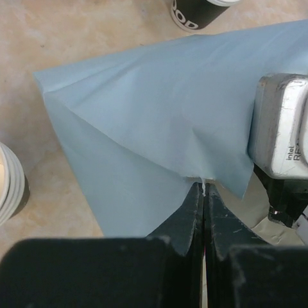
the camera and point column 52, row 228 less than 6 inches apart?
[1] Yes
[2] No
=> 2
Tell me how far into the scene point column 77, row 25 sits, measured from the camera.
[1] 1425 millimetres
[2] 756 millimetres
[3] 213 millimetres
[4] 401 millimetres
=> 4
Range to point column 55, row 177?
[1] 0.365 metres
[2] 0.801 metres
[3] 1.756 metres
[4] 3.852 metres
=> 1
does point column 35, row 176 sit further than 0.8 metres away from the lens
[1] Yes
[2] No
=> 2
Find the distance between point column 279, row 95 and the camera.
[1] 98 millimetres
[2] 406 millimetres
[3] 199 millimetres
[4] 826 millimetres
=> 1
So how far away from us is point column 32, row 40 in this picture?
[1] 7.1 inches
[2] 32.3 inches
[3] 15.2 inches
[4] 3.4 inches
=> 3
